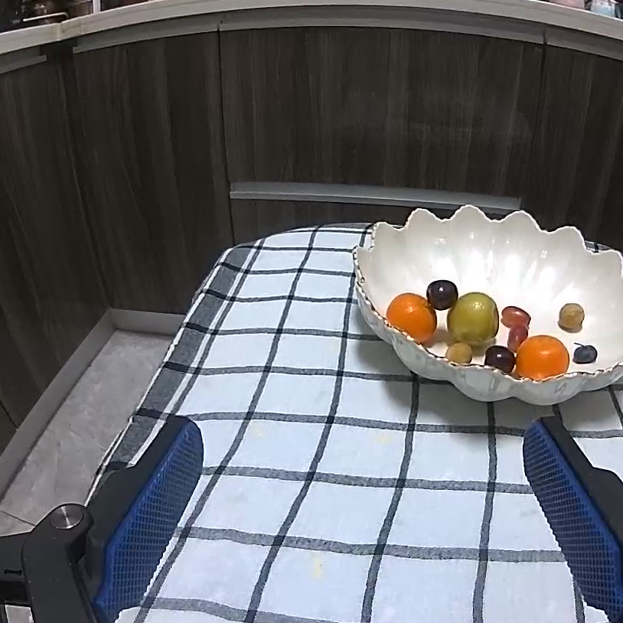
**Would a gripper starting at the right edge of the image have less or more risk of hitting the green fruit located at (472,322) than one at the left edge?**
more

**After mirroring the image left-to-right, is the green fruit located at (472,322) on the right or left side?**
left

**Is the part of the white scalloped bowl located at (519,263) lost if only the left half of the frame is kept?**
yes

